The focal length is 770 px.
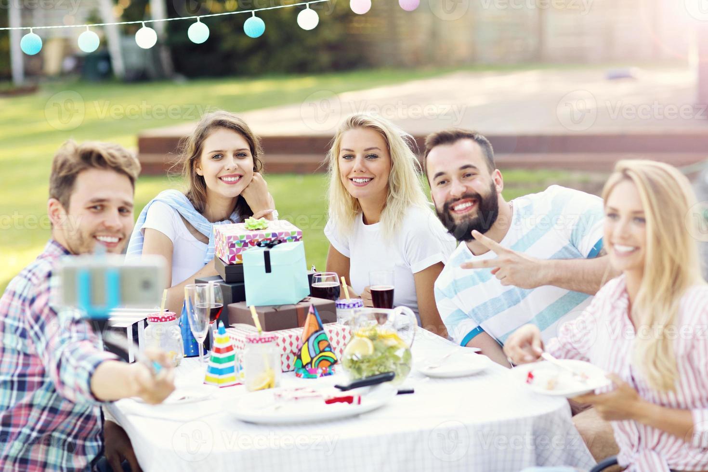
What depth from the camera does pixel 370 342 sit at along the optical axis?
225cm

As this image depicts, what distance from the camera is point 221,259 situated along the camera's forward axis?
298 cm

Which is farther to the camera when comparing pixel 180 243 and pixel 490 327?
pixel 180 243

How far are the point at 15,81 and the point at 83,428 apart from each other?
19.1 metres

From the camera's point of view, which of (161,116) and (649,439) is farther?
(161,116)

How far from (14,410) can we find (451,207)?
1.73m

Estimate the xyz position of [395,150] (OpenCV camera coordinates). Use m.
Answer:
(0.20, -0.40, 3.63)

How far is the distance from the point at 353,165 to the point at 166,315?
4.20 feet

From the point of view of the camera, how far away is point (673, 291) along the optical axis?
204 cm

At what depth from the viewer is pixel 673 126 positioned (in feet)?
31.0

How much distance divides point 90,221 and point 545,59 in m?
18.6

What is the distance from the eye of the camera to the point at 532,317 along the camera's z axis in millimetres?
2988

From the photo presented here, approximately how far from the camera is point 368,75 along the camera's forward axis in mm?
18328

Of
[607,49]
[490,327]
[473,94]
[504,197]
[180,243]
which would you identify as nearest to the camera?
[490,327]

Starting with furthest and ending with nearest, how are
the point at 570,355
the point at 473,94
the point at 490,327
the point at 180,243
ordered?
the point at 473,94 → the point at 180,243 → the point at 490,327 → the point at 570,355

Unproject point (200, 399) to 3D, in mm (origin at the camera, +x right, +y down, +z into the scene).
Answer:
(-448, 476, 2236)

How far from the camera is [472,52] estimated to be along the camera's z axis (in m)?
19.6

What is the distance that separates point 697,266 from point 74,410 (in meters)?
1.74

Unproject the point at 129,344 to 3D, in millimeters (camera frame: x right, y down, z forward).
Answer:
(-544, 262, 1863)

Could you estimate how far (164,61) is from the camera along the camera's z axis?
1984 cm

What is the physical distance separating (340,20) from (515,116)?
381 inches

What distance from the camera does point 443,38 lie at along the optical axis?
64.2ft
